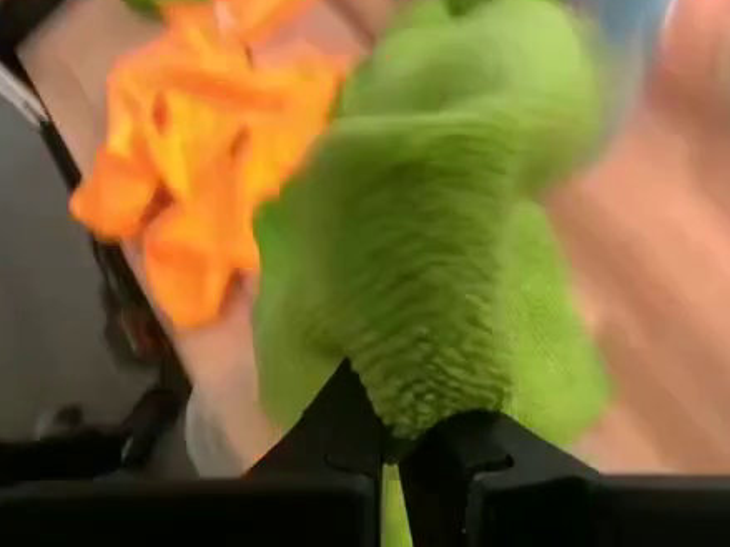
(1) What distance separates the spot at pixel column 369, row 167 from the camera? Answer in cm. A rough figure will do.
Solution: about 9 centimetres
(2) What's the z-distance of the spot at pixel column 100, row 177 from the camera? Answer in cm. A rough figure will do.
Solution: about 52 centimetres
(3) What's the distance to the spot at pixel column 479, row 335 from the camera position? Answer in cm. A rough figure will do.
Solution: about 8 centimetres
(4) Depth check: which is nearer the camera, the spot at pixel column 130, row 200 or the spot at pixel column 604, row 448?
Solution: the spot at pixel column 604, row 448
